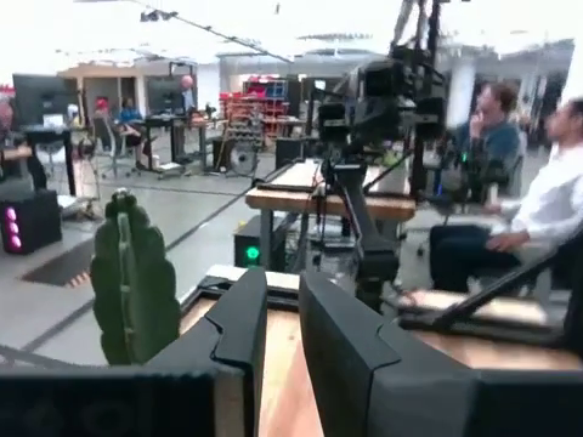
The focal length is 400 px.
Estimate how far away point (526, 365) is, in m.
0.669
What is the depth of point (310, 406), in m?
0.588
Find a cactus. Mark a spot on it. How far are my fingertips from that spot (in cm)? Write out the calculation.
Where the fingertips would meet: at (286, 290), depth: about 11.0 cm
Cactus: at (134, 291), depth: about 30.2 cm
Ahead = object depth - fingertip depth = 30.2 - 11.0 = 19.2 cm
Right of the fingertips: about -9.9 cm
Down from the fingertips: about 3.5 cm
Straight-line distance = sqrt(ahead^2 + right^2 + down^2) = sqrt(19.2^2 + (-9.9)^2 + 3.5^2) = 21.9 cm
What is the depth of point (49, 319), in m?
2.450
